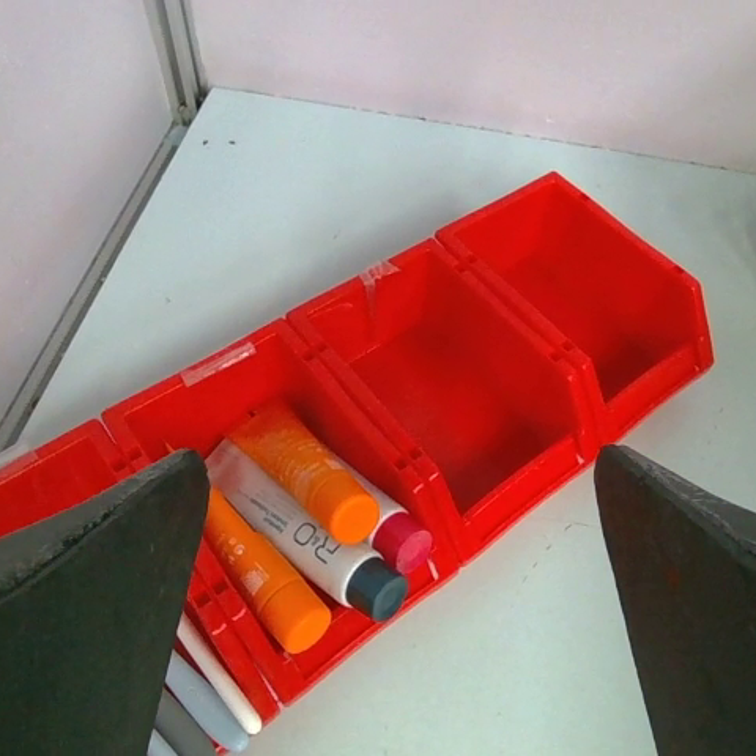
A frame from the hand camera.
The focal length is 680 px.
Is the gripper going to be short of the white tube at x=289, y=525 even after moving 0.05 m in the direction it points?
yes

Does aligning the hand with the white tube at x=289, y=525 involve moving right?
no

